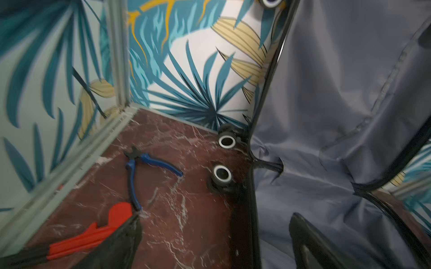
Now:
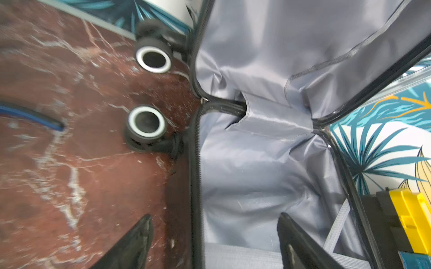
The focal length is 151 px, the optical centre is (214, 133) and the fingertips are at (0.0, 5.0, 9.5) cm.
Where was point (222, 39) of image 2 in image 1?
[264, 129]
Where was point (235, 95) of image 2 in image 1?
[276, 160]
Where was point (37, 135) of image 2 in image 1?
[172, 177]
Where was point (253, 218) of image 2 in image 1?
out of view
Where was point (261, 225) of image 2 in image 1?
out of view
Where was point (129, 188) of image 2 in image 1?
[209, 216]
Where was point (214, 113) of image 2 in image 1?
[262, 169]
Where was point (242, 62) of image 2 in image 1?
[278, 140]
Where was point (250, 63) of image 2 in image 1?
[284, 141]
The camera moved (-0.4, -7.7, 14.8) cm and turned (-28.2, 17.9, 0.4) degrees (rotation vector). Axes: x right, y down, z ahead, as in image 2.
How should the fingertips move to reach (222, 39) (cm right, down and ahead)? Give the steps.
Same point in image 1: (264, 129)
Lens distortion: small, but non-square pixels can throw off triangulation
Depth by eye ≈ 20.3 cm
Right of the camera ≈ 1.0 cm
Down from the camera ≈ -11.9 cm
From the fingertips = (right, down, depth) − fingertips = (1.0, -11.9, 20.3) − (0.0, 5.0, 9.5) = (1.0, -16.9, 10.8) cm
Between the fingers? no
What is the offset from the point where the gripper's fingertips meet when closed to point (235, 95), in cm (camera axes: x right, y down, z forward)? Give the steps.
Same point in image 1: (276, 160)
Lens distortion: small, but non-square pixels can throw off triangulation
Depth by eye ≈ 25.2 cm
Right of the camera ≈ 3.5 cm
Down from the camera ≈ -6.0 cm
From the fingertips = (right, down, depth) − fingertips = (3.5, -6.0, 25.2) − (0.0, 5.0, 9.5) = (3.5, -11.0, 15.7) cm
Between the fingers? no
